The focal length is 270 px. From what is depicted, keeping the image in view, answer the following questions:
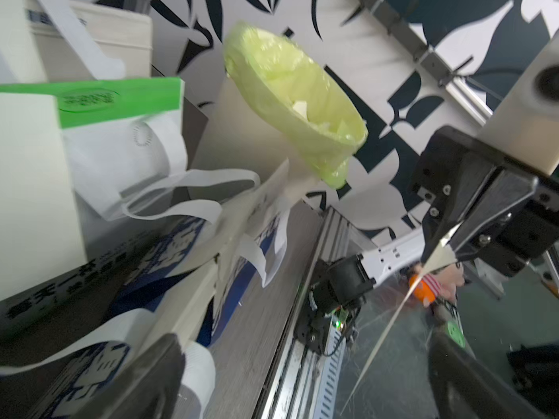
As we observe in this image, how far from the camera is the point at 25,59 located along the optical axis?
263mm

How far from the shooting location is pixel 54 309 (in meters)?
0.352

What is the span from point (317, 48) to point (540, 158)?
0.571 m

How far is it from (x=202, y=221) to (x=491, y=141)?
0.952ft

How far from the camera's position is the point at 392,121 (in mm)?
643

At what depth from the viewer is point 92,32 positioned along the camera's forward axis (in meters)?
0.300

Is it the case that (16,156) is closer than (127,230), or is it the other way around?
(16,156)

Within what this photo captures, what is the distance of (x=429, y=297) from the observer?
0.769 m

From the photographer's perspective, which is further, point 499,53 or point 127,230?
point 499,53

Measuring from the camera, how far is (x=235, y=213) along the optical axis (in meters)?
0.278

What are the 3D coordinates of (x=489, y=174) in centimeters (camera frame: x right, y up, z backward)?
(13.4, 2.1, -16.0)

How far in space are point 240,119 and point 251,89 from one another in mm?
50

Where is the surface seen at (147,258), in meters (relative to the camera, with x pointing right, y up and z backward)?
(-0.177, -0.061, -0.380)

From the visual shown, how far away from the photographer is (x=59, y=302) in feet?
1.148

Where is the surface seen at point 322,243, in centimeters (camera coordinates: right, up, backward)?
(11.8, -8.5, -71.6)

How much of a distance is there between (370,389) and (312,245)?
0.311 m

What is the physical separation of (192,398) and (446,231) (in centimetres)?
20.2

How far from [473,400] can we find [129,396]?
90 millimetres

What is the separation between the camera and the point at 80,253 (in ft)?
0.842

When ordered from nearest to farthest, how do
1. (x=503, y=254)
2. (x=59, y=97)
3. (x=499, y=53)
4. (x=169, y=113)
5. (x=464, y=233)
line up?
(x=464, y=233) < (x=503, y=254) < (x=59, y=97) < (x=169, y=113) < (x=499, y=53)

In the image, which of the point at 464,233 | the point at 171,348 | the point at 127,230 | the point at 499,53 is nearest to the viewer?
the point at 171,348

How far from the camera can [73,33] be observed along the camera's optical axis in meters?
0.265
